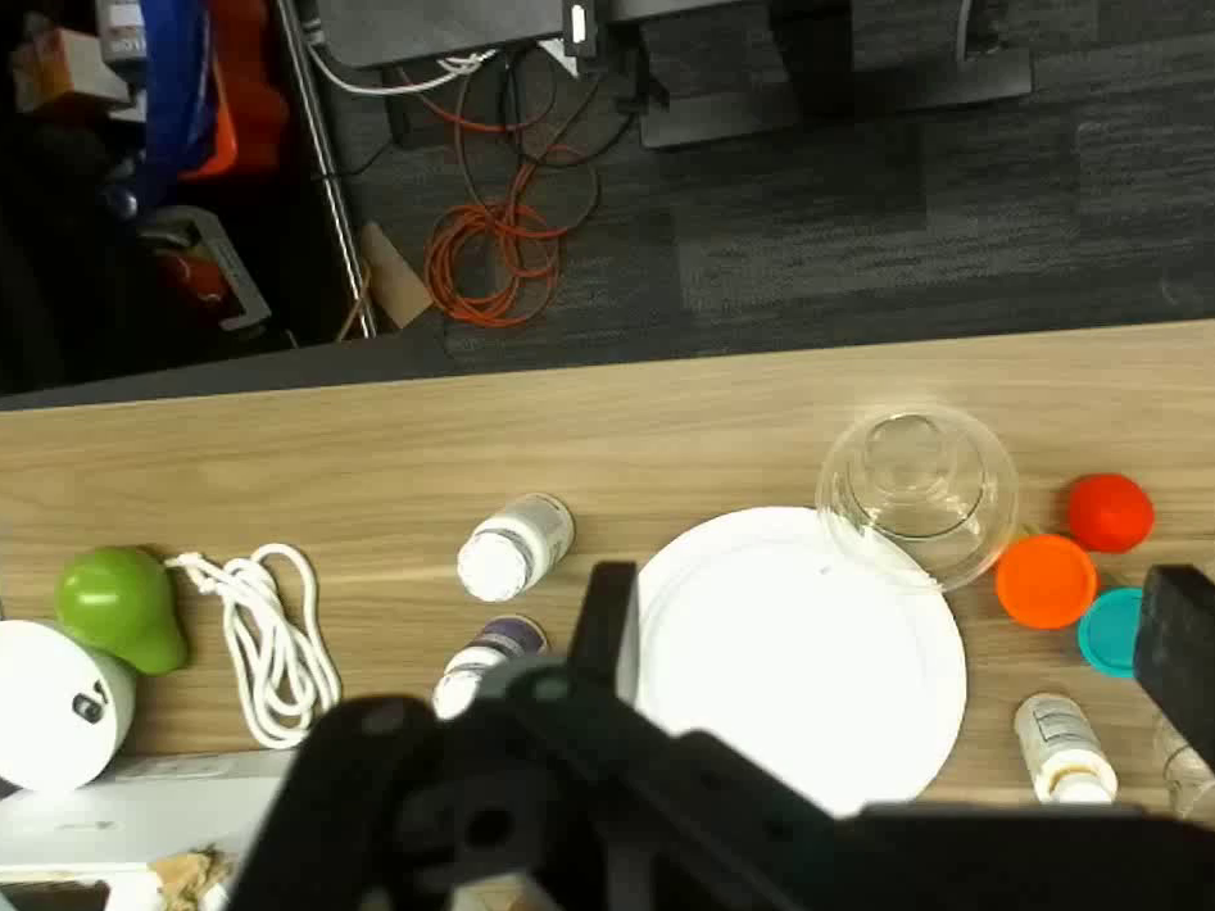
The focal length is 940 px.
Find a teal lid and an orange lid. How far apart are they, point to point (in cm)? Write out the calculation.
Teal lid: pixel (1106, 630), depth ≈ 51.0 cm
Orange lid: pixel (1047, 580), depth ≈ 50.7 cm
Gap in the image plane ≈ 4.3 cm
Depth gap = 51.0 - 50.7 = 0.3 cm
Straight-line distance = sqrt(gap in the image plane^2 + depth gap^2) = sqrt(4.3^2 + 0.3^2) = 4.3 cm
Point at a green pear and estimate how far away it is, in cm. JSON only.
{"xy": [119, 606], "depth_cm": 60.1}
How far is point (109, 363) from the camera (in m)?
1.031
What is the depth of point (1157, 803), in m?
0.580
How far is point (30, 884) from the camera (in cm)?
56.0
